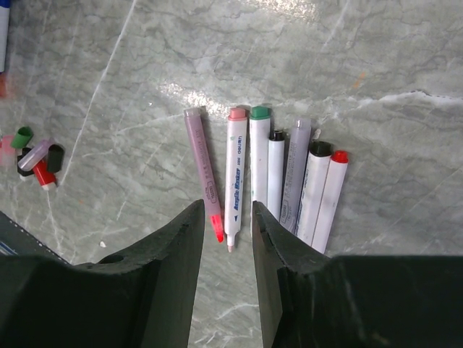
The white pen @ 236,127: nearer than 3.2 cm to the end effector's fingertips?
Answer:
no
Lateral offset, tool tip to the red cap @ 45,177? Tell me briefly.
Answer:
Estimate: 20.2 cm left.
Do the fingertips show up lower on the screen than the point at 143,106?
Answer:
Yes.
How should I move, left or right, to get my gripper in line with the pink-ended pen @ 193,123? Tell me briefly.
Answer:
Left, judging by the image.
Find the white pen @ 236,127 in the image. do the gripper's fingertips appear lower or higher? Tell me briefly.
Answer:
In the image, the gripper's fingertips appear lower than the white pen @ 236,127.
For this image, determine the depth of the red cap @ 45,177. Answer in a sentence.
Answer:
The depth is 30.5 cm.
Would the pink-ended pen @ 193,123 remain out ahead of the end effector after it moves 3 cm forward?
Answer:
yes
